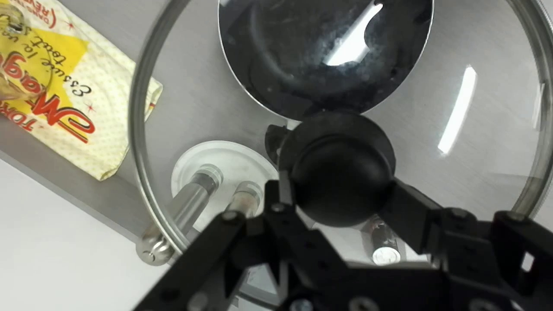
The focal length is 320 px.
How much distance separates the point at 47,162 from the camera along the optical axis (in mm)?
583

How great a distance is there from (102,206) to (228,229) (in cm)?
56.5

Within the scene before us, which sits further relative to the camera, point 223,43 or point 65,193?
point 65,193

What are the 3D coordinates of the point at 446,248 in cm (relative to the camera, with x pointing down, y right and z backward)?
(2.9, 5.3, -9.9)

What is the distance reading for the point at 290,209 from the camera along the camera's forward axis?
12.5cm

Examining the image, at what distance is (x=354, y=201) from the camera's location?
0.493 feet

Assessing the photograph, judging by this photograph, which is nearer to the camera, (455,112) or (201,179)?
(455,112)

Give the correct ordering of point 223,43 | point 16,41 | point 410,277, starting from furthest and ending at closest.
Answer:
point 16,41
point 223,43
point 410,277

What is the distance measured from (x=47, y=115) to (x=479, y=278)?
28.72 inches

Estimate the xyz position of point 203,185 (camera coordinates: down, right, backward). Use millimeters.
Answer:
(51, -131, -563)

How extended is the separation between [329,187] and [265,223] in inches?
1.63

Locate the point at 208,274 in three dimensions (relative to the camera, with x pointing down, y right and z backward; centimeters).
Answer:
(3.4, -1.9, -9.0)

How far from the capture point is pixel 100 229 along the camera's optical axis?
24.41 inches

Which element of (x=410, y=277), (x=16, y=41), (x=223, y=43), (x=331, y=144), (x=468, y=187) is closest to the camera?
(x=410, y=277)

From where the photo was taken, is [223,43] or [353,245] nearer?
[223,43]

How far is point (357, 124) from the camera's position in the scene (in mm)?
160

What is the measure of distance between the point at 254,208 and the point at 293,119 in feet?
0.69

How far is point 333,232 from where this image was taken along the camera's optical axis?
1.857ft

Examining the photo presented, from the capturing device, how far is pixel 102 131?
1.982 ft

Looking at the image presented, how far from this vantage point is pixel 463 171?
1.667 feet

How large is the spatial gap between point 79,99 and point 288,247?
627 mm

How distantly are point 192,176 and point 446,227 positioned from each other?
526mm

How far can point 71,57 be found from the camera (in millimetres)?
561
